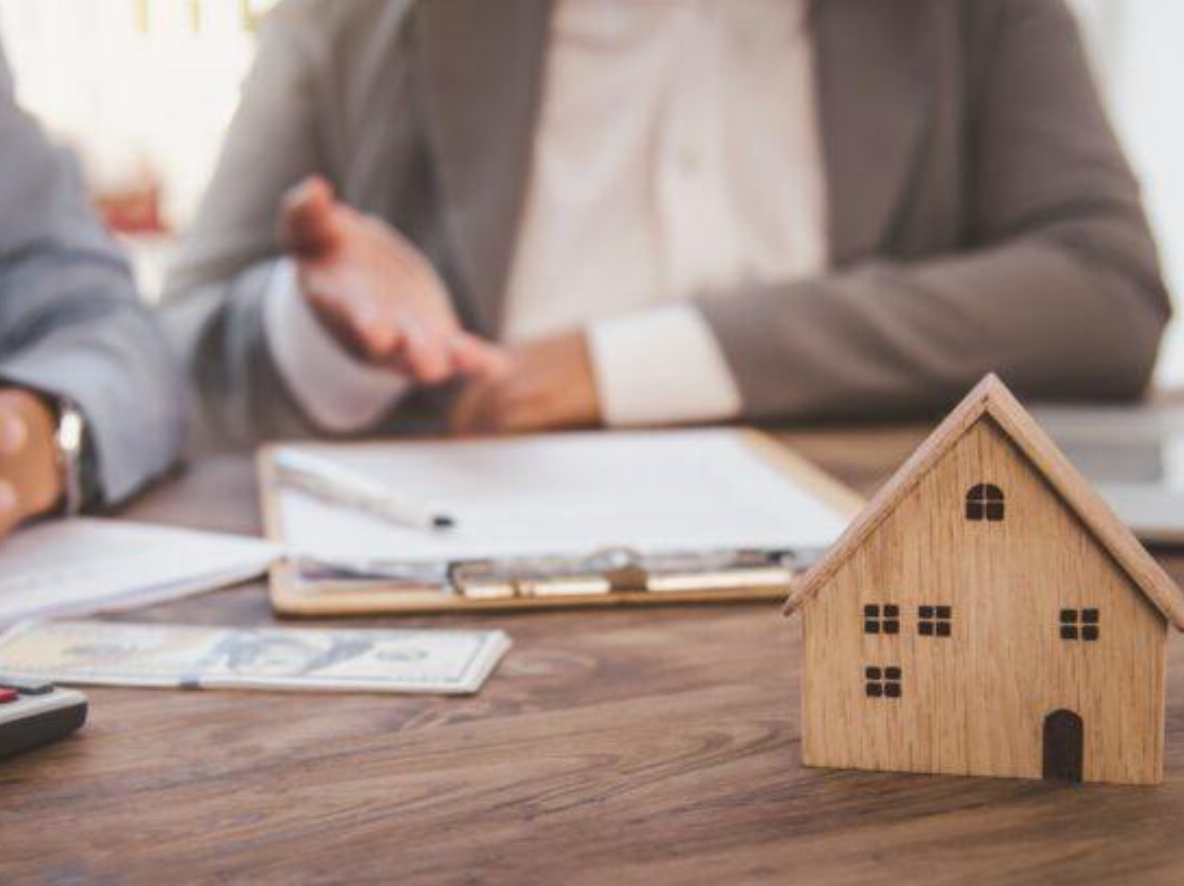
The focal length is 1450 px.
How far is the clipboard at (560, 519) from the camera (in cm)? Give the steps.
Edges: (263, 531), (861, 508)
Real size ~ 28.4 cm
Apparent size = sqrt((861 - 263)**2 + (531 - 508)**2) = 598 px
Distance from the camera = focal length * real size / apparent size = 1450 * 28.4 / 598 = 68.9 cm
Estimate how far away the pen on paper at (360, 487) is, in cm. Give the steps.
Edges: (268, 459), (454, 528)
Real size ~ 11.9 cm
Apparent size = sqrt((454 - 268)**2 + (528 - 459)**2) = 198 px
Distance from the camera = focal length * real size / apparent size = 1450 * 11.9 / 198 = 87.1 cm
